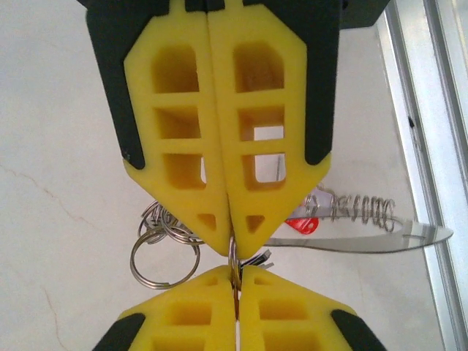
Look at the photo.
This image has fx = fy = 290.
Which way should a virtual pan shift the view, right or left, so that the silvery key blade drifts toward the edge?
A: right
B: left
B

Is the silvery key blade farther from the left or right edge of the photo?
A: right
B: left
B

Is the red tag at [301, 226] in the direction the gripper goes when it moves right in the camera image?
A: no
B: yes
B

